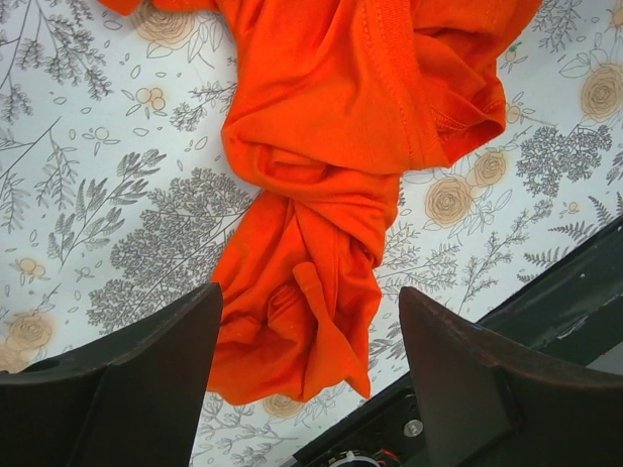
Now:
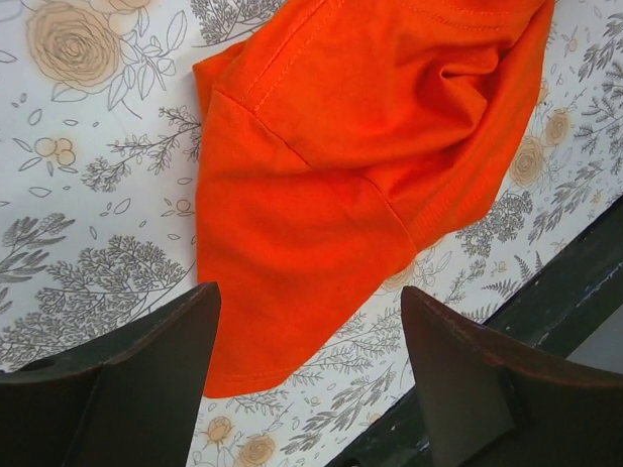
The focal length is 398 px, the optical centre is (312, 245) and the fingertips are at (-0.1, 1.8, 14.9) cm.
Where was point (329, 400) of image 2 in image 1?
[385, 329]
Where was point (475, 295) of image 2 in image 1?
[540, 236]
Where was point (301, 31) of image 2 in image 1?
out of view
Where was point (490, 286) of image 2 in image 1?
[558, 228]
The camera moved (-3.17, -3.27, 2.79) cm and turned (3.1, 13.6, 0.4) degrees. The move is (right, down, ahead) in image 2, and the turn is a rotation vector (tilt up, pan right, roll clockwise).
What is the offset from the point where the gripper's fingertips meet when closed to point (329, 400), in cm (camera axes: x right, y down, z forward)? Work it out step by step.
In image 1: (385, 329)
Lens distortion: small
Corrected for the turn = (385, 329) rotated by (-3.1, -13.6, -0.4) degrees = (291, 350)
Parallax in y = 350 - 400 = -50 px
Pixels from centre = 350 - 245 = 105 px
Depth = (focal length * move down - pixels from centre * move ahead) / parallax = (398 * (-3.27) - 105 * 2.79) / (-50) = (-1301.46 - 292.95) / (-50) = -1594.41 / (-50) = 31.9 cm
Right of the camera = (x - centre x) * depth / focal length = (329 - 312) * 31.9 / 398 = 1.4 cm
Down from the camera = (y - centre y) * depth / focal length = (400 - 245) * 31.9 / 398 = 12.4 cm
From the fingertips = (right, down, depth) - fingertips = (1.4, 12.4, 31.9) - (-0.1, 1.8, 14.9) = (1.5, 10.6, 17.0) cm
Would closing now pinch that exact spot? no
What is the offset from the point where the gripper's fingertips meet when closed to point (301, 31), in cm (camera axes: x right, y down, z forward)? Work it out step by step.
In image 1: out of view, so can't triangulate
Depth by eye: about 18.7 cm
Right of the camera = (x - centre x) * depth / focal length = (301 - 312) * 18.7 / 398 = -0.5 cm
Down from the camera = (y - centre y) * depth / focal length = (31 - 245) * 18.7 / 398 = -10.1 cm
From the fingertips = (right, down, depth) - fingertips = (-0.5, -10.1, 18.7) - (-0.1, 1.8, 14.9) = (-0.4, -11.9, 3.8) cm
Would closing now pinch that exact spot? no
